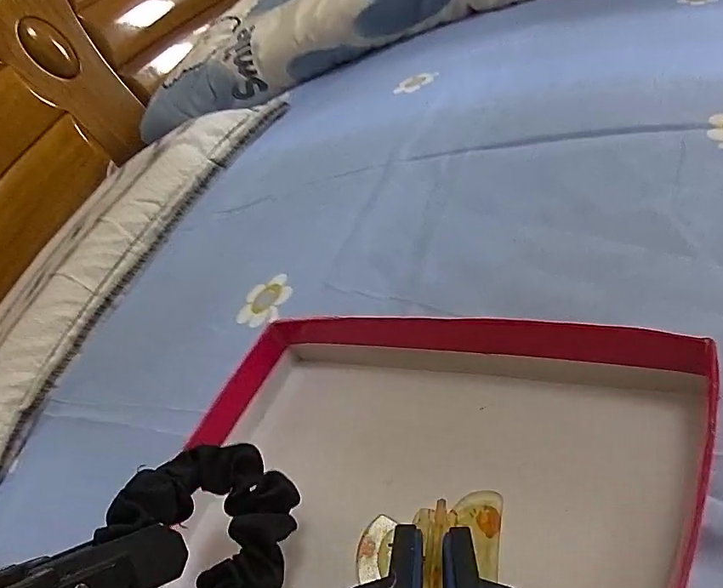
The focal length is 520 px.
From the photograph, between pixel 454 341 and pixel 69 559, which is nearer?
pixel 69 559

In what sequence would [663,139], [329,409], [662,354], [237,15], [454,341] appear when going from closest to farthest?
[662,354] < [454,341] < [329,409] < [663,139] < [237,15]

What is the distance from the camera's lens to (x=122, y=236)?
1.861 ft

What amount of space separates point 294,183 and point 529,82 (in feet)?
0.729

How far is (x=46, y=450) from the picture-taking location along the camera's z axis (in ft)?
1.262

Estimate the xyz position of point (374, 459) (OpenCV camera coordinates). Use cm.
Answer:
(0.5, 6.6, 20.2)

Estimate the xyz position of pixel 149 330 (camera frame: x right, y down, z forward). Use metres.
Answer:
(-0.179, 0.024, 0.419)

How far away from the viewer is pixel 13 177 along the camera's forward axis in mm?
788

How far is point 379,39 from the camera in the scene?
69.9cm

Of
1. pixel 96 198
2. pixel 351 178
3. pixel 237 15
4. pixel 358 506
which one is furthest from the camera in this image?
pixel 237 15

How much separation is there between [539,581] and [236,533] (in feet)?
0.360

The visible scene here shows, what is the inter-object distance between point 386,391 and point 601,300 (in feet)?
0.331

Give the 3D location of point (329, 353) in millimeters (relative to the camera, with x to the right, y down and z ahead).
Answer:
(-16, 29, 261)

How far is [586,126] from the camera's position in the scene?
31.0 cm

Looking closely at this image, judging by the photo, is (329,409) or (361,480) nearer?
(361,480)

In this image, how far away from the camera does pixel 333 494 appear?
0.199 m

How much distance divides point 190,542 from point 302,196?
11.68 inches

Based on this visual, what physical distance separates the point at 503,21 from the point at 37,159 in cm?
80.3

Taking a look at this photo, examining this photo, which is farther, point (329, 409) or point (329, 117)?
point (329, 117)

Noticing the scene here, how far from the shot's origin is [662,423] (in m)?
0.150

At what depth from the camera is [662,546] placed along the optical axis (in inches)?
4.76

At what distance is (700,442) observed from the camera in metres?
0.137

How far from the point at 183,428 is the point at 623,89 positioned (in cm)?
36.9
